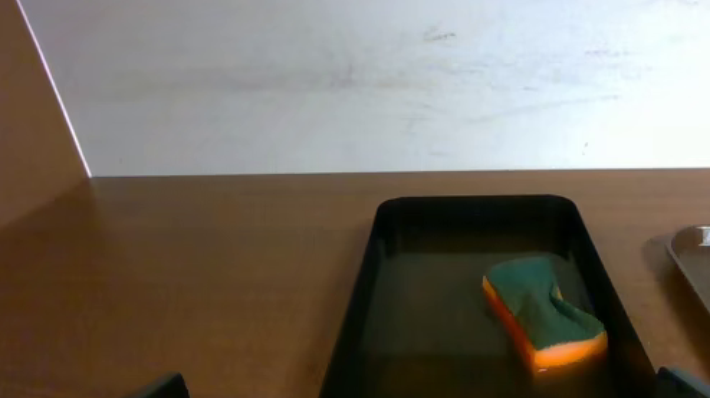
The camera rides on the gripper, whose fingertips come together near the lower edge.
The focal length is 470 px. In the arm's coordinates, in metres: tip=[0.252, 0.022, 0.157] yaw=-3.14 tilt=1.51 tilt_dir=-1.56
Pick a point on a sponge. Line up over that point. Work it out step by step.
Sponge: at (558, 335)
Where the gripper would land: below the image
Error right in the image ≈ 0.082 m
Error up in the image ≈ 0.166 m
Image right, in the arm's axes = (cos(yaw), sin(yaw)) = (cos(-3.14), sin(-3.14)) = (-1.000, -0.002)
Image up, in the arm's axes = (-sin(yaw), cos(yaw)) = (0.002, -1.000)
Move = error right × image right + error up × image up = 0.082 × (-1.000, -0.002) + 0.166 × (0.002, -1.000) = (-0.082, -0.166) m
Goal = tip + move = (0.252, 0.022) + (-0.082, -0.166) = (0.170, -0.144) m
Distance to move = √((-0.082)² + (-0.166)²) = 0.185 m
Lined up to begin with (within 0.02 m)? 0.185 ≥ 0.02, so no
